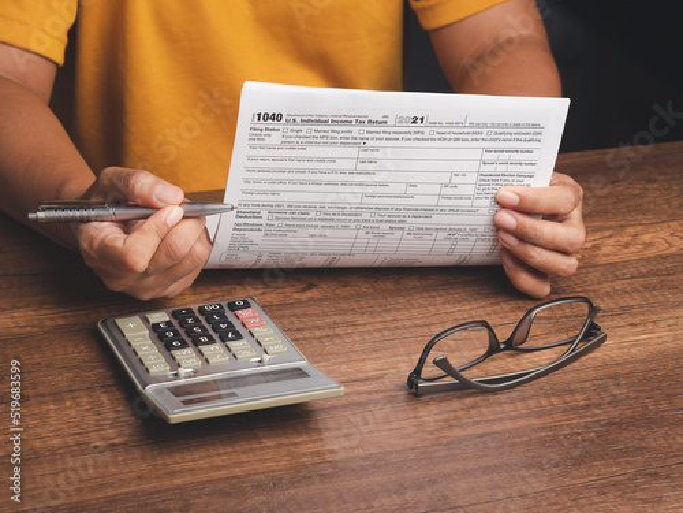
Check the length of the silver pen. Answer in a sentence. Taking its longest dimension, the silver pen measures about 12.3 cm.
I need the width of the pen clip. Answer in a sentence. From the image, the width of the pen clip is estimated at 0.4 cm.
Checking: how far is the eyeglasses from my camera right now? Tell me briefly. The camera is separated from the eyeglasses by 73.9 cm.
how far apart the calculator near x=213, y=360 and the silver pen near x=114, y=212
Answer in a sentence. In the real scene, the calculator near x=213, y=360 and the silver pen near x=114, y=212 are separated by 11.9 cm, point to point.
Looking at this photo, what's the depth of the tax form near x=376, y=175? Answer in a sentence. In camera coordinates, the tax form near x=376, y=175 has a depth of 76.6 cm.
Not the length, the width: how wide is the silver pen? Answer in a sentence. To grasp the silver pen, the gripper must open about 1.0 cm.
